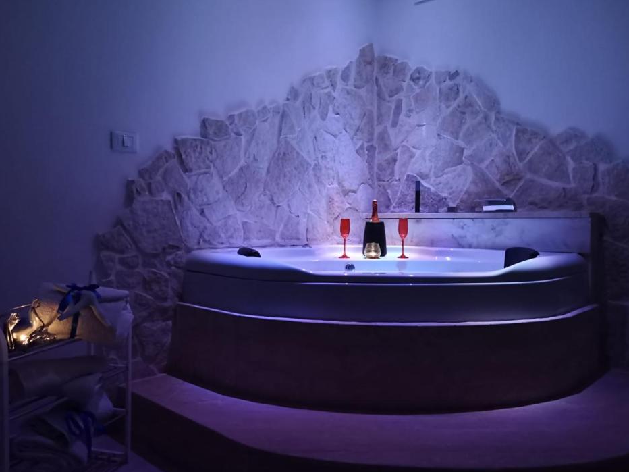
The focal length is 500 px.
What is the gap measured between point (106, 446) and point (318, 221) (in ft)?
5.70

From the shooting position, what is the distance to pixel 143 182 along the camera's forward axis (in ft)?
7.25

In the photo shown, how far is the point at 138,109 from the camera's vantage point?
2.20 meters

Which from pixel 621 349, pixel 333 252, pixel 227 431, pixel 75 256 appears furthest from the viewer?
pixel 333 252

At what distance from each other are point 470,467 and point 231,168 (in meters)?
1.85

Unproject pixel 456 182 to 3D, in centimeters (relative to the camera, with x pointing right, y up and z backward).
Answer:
(89, 33, -314)

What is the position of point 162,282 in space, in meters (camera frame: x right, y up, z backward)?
(-0.68, -0.21, -2.25)

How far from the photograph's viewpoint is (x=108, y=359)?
1.96 metres

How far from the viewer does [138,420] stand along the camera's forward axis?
1900 millimetres

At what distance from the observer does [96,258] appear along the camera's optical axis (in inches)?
80.5

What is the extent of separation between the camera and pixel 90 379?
1.55 metres

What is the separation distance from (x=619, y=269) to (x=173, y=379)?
2142 mm

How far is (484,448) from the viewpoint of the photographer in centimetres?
135

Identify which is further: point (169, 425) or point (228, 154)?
point (228, 154)

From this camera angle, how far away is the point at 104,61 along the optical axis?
6.82ft

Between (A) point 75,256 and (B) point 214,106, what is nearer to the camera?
(A) point 75,256

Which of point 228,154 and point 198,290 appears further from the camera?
point 228,154

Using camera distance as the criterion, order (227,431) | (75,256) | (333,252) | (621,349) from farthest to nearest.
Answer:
(333,252) → (621,349) → (75,256) → (227,431)

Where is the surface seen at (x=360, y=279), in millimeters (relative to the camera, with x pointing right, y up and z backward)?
(156, -146, -1689)

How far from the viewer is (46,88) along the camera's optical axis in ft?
6.20

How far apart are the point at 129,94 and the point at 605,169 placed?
2.30 metres

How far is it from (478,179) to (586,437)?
1.87 metres

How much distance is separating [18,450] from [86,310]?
0.43 meters
